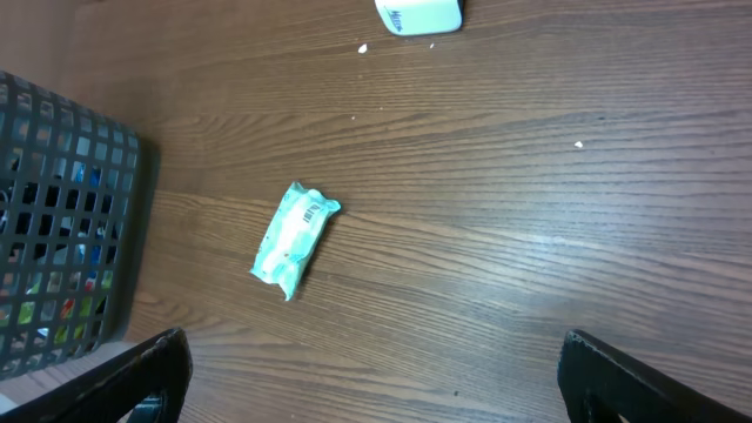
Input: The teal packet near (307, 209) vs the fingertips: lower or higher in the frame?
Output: higher
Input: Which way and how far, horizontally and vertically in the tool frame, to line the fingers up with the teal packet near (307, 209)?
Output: left 3.0 in, down 4.4 in
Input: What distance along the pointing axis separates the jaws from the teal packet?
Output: 12.9 in
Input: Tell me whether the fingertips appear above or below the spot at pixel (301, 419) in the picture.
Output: above
